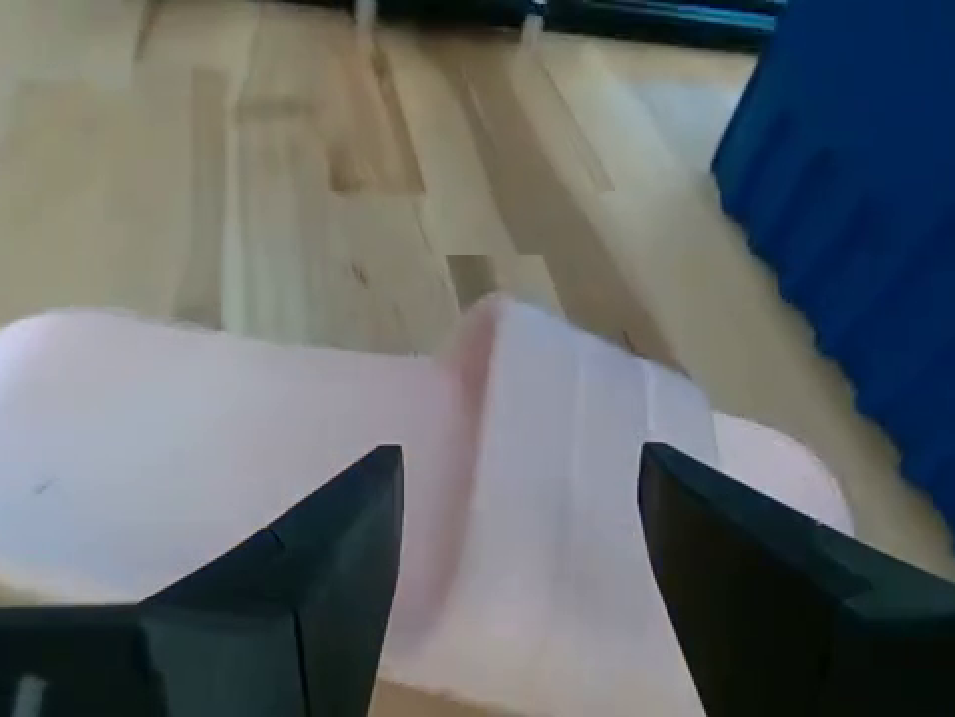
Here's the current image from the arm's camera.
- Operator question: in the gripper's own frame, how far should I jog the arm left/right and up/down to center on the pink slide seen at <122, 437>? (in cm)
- left by 10.1 centimetres and down by 2.2 centimetres
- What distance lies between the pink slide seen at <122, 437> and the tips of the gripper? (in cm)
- 11.7 centimetres
